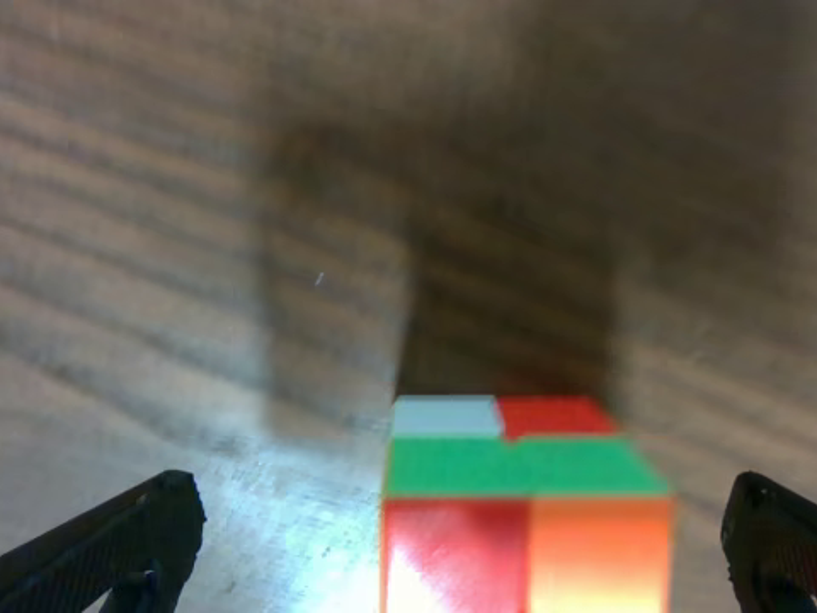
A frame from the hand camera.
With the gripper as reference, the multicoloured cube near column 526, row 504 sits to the right.
